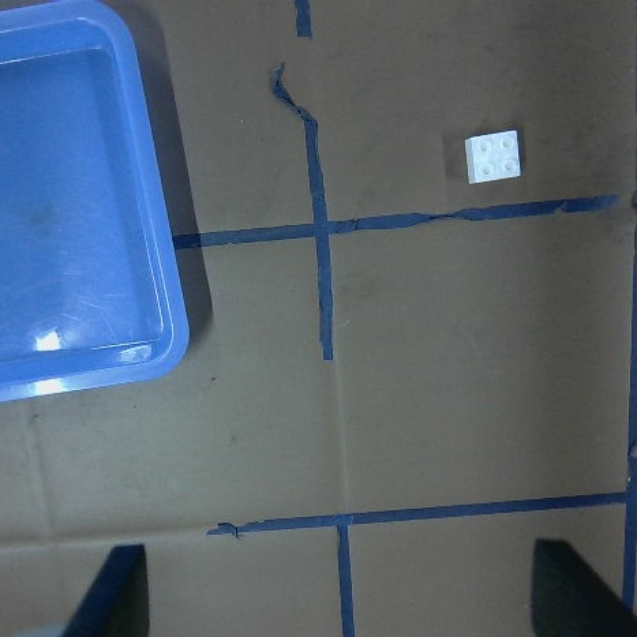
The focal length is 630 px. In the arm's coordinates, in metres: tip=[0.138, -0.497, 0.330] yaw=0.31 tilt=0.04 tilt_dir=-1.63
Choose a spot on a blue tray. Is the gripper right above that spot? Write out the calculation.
Blue tray: pixel (15, 272)
Spot straight below the gripper: (311, 338)
Error right in the picture ~ -0.226 m
Error up in the picture ~ 0.056 m
Picture right, in the arm's axes = (cos(yaw), sin(yaw)) = (cos(0.31), sin(0.31)) = (0.952, 0.305)
Picture up, in the arm's axes = (-sin(yaw), cos(yaw)) = (-0.305, 0.952)
Move = error right * picture right + error up * picture up = -0.226 * (0.952, 0.305) + 0.056 * (-0.305, 0.952) = (-0.232, -0.016) m
Goal = tip + move = (0.138, -0.497) + (-0.232, -0.016) = (-0.094, -0.513) m
Distance to move = sqrt((-0.232)**2 + (-0.016)**2) = 0.233 m
Lined up (within 0.02 m)? 0.233 >= 0.02, so no
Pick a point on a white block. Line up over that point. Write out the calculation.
White block: pixel (491, 153)
Spot straight below the gripper: (311, 338)
Error right in the picture ~ 0.127 m
Error up in the picture ~ 0.132 m
Picture right, in the arm's axes = (cos(yaw), sin(yaw)) = (cos(0.31), sin(0.31)) = (0.952, 0.305)
Picture up, in the arm's axes = (-sin(yaw), cos(yaw)) = (-0.305, 0.952)
Move = error right * picture right + error up * picture up = 0.127 * (0.952, 0.305) + 0.132 * (-0.305, 0.952) = (0.081, 0.164) m
Goal = tip + move = (0.138, -0.497) + (0.081, 0.164) = (0.219, -0.333) m
Distance to move = sqrt(0.081**2 + 0.164**2) = 0.183 m
Lined up already (within 0.02 m)? 0.183 >= 0.02, so no
